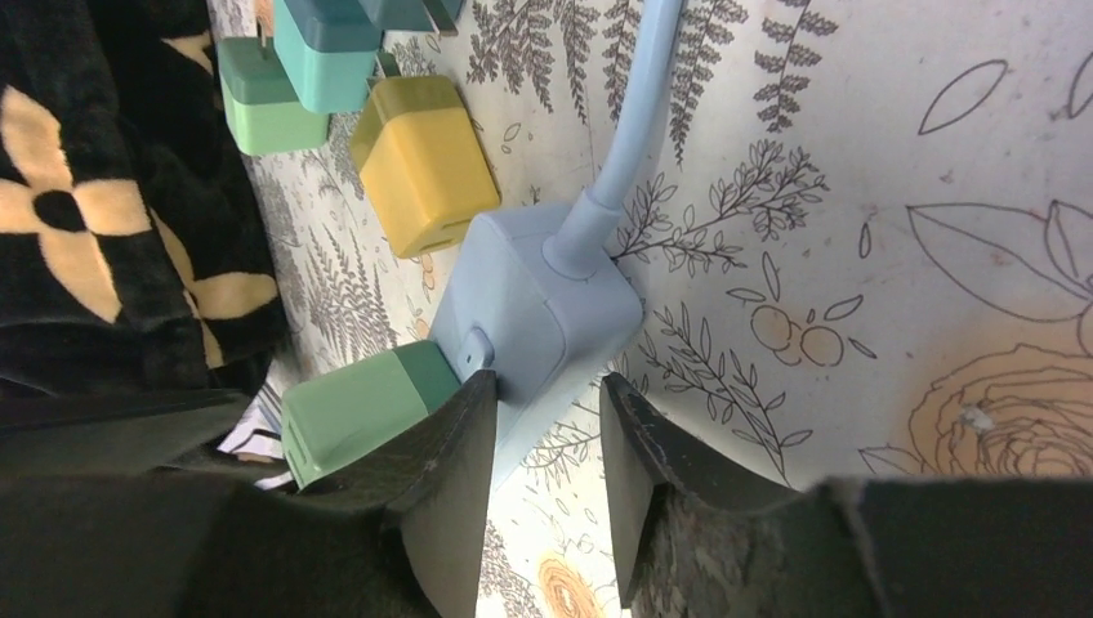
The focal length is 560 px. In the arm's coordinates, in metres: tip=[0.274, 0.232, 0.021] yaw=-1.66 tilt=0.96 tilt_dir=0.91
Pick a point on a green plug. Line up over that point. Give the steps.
Green plug: pixel (351, 408)
Going straight down, the gripper lands at: (548, 383)
Error right in the picture ≈ -0.030 m
Error up in the picture ≈ -0.005 m
Picture right, in the arm's axes = (cos(yaw), sin(yaw)) = (cos(-1.66), sin(-1.66)) = (-0.089, -0.996)
Picture up, in the arm's axes = (-sin(yaw), cos(yaw)) = (0.996, -0.089)
Move = error right × picture right + error up × picture up = -0.030 × (-0.089, -0.996) + (-0.005) × (0.996, -0.089) = (-0.002, 0.030) m
Target = tip + move = (0.274, 0.232) + (-0.002, 0.030) = (0.272, 0.262) m
Length of the move = √((-0.002)² + 0.030²) = 0.030 m
Lined up already (within 0.02 m)? 0.030 ≥ 0.02, so no
